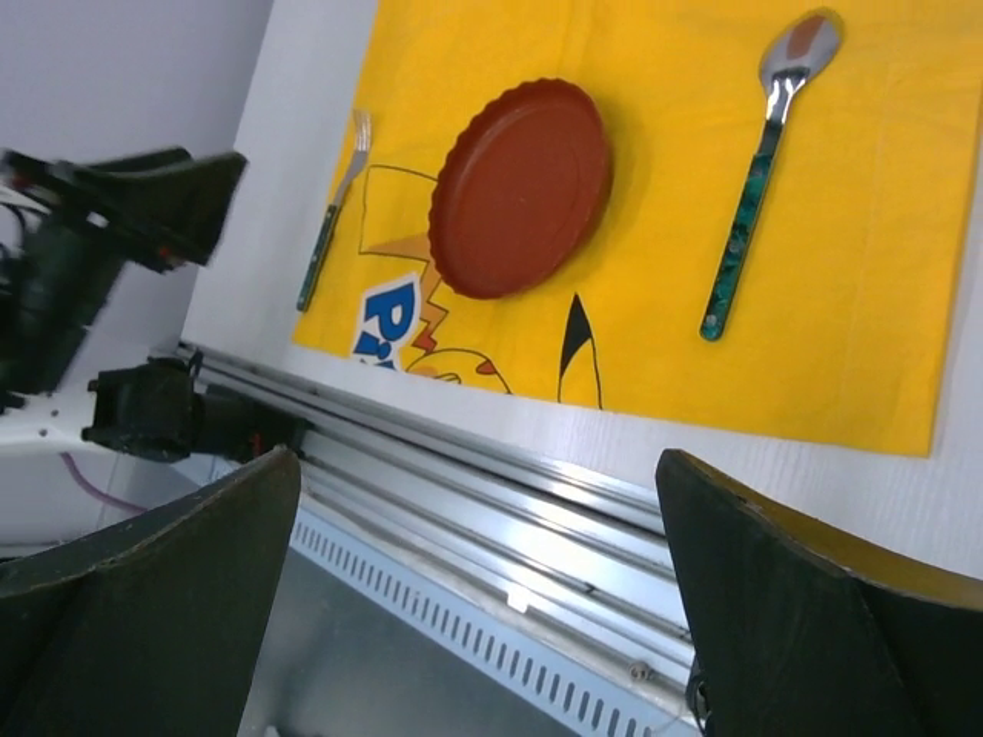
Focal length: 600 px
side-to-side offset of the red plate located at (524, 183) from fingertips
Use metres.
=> 0.031 right
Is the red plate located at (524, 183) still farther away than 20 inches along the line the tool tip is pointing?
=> no
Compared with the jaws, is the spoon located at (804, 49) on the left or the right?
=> right
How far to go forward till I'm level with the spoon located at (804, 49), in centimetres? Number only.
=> 29.8
